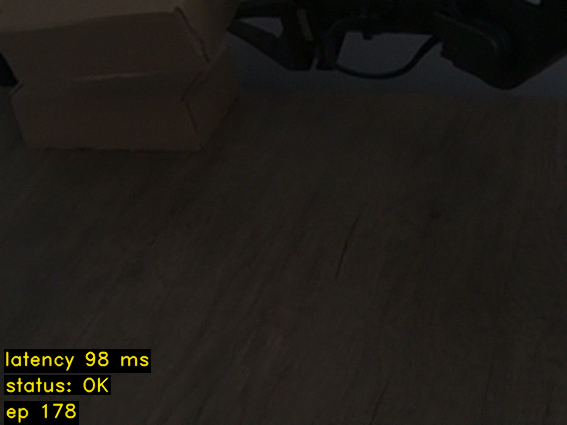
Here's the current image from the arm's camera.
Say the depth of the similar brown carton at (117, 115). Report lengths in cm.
About 67.2 centimetres
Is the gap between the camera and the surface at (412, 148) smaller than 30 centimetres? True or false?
False
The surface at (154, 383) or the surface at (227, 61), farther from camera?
The surface at (227, 61)
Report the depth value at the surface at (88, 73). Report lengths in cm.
About 60.6 centimetres
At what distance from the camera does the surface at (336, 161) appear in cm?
About 62.1 centimetres
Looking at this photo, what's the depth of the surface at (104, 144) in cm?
About 69.8 centimetres
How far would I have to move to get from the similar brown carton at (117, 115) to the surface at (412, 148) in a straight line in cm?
About 25.6 centimetres
